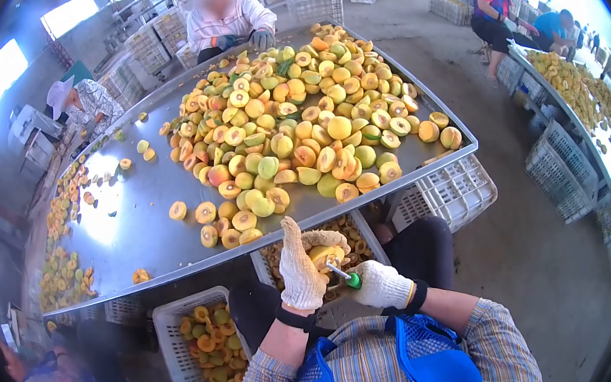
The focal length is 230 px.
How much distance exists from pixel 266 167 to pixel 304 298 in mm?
352

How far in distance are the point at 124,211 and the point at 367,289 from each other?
91.9 cm

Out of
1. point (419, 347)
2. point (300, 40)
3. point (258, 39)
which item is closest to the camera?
point (419, 347)

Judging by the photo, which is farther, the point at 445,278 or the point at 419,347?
the point at 445,278

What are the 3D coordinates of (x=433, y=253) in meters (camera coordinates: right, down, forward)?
(0.268, 0.130, 0.417)

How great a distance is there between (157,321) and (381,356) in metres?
0.76

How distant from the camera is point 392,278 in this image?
0.35 metres

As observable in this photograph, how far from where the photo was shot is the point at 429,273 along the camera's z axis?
0.41 meters

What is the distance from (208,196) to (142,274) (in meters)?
0.34

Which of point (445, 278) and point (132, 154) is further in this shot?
point (132, 154)

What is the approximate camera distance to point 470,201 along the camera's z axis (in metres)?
0.56

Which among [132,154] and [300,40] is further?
[300,40]

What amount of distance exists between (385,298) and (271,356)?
205 mm

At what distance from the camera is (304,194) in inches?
25.18

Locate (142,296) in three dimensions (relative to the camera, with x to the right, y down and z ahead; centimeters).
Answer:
(-86.4, 55.3, 89.5)

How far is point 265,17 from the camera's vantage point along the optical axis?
0.94 meters

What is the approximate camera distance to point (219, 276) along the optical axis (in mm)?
877

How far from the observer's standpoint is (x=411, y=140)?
2.107 ft

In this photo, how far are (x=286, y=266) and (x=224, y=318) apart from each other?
0.56 m

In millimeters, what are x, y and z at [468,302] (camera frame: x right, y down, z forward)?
(270, 185, 276)

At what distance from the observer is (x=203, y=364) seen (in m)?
0.61

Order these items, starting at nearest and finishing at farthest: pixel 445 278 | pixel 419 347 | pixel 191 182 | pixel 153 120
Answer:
1. pixel 419 347
2. pixel 445 278
3. pixel 191 182
4. pixel 153 120

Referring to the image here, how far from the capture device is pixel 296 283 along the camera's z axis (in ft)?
1.02
